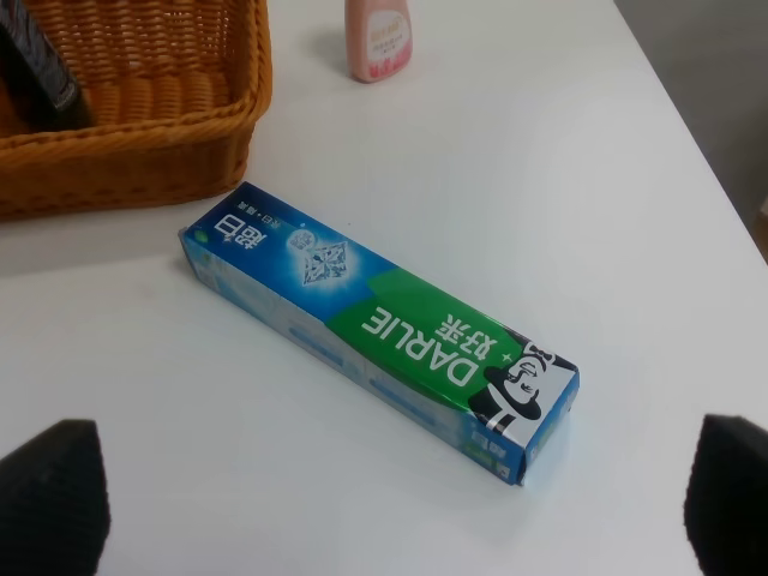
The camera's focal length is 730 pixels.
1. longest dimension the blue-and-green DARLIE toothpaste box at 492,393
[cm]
23.4 centimetres
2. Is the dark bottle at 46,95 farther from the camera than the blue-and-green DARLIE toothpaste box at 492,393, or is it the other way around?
the dark bottle
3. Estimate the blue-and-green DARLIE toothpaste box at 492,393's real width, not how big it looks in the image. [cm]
6.8 centimetres
